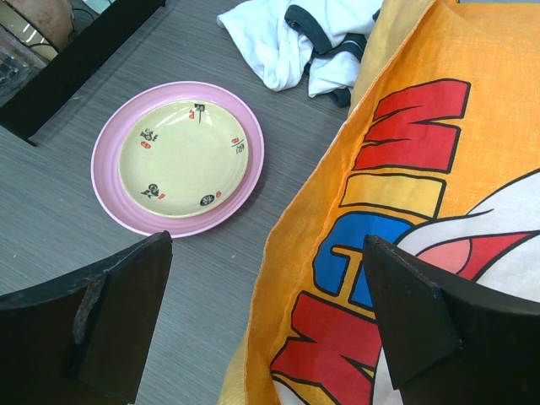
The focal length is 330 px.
Operator: What depth would a depth sensor at the camera report for the tan shallow dish at (184,153), in cm? Just the number.
Robot: 39
Operator: What would you say the width of the tan shallow dish at (184,153) is, in cm? Just the number.
Robot: 15
Operator: What distance separates the large pink plate from the camera, in cm? Just the number.
Robot: 36
Operator: What's the minimum gripper opening that fits around the large pink plate, in cm? Just the number.
Robot: 20
